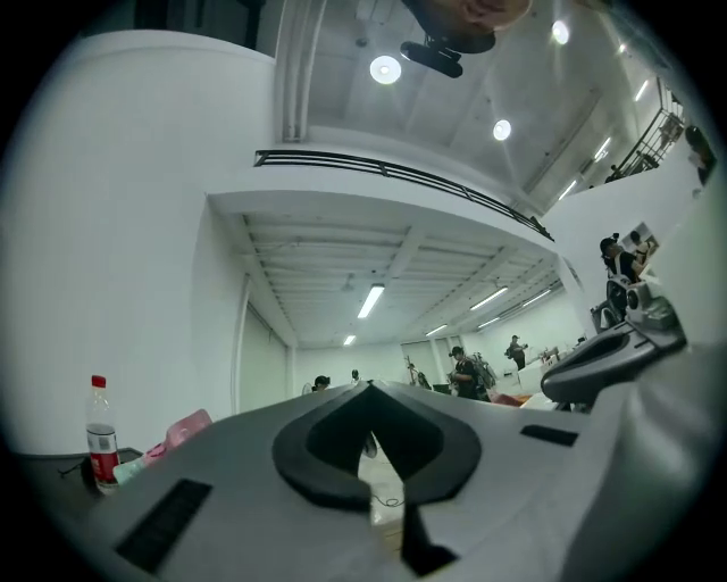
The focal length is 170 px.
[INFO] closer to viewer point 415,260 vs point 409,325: point 415,260
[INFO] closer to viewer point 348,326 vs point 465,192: point 465,192
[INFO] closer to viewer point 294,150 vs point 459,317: point 294,150
